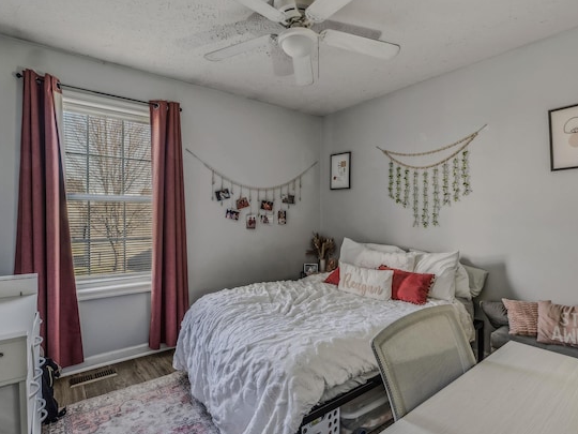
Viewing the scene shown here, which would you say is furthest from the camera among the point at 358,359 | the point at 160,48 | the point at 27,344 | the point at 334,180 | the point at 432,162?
the point at 334,180

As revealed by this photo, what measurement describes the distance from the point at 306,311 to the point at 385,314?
1.78 feet

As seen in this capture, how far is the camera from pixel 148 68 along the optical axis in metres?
2.82

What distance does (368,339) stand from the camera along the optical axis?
5.94ft

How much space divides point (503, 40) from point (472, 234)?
146 centimetres

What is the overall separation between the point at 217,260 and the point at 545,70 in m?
3.12

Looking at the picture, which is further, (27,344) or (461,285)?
(461,285)

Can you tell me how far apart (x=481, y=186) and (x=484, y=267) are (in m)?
0.65

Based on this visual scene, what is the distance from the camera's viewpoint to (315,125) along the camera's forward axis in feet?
13.3

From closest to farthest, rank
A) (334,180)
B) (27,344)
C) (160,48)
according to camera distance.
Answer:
(27,344) < (160,48) < (334,180)

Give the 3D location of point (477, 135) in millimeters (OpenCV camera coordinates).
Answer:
(1556, -668, 2614)

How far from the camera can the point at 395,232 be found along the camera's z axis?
3.25 m

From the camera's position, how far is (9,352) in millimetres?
1155

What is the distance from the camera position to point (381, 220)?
133 inches

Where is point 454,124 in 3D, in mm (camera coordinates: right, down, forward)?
(1443, -800, 2777)

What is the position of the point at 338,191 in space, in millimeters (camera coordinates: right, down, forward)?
(601, -305, 3869)

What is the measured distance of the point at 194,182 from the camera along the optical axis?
3.15m

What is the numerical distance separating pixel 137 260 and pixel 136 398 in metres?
1.16

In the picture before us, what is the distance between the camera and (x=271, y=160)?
12.0ft

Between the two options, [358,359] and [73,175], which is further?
[73,175]

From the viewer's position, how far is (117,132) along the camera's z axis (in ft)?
9.47

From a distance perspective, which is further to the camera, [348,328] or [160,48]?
[160,48]

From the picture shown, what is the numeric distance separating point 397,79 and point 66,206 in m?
2.96
